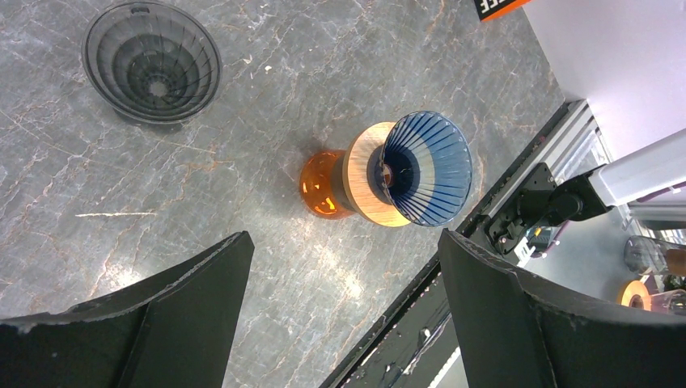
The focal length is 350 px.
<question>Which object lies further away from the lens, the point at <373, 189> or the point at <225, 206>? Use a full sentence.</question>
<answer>Between the point at <373, 189> and the point at <225, 206>, the object deeper in the scene is the point at <225, 206>.</answer>
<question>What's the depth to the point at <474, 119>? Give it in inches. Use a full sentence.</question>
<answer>Seen from the camera, the point at <474, 119> lies at a depth of 23.0 in.</answer>
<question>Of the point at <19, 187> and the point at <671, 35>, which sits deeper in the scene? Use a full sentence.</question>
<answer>Of the point at <19, 187> and the point at <671, 35>, the one sitting further away is the point at <671, 35>.</answer>
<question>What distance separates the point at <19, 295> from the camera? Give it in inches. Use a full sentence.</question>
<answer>The point at <19, 295> has a depth from the camera of 12.3 in.</answer>
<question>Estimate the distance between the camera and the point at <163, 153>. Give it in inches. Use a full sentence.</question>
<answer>The range from the camera to the point at <163, 153> is 14.5 in.</answer>
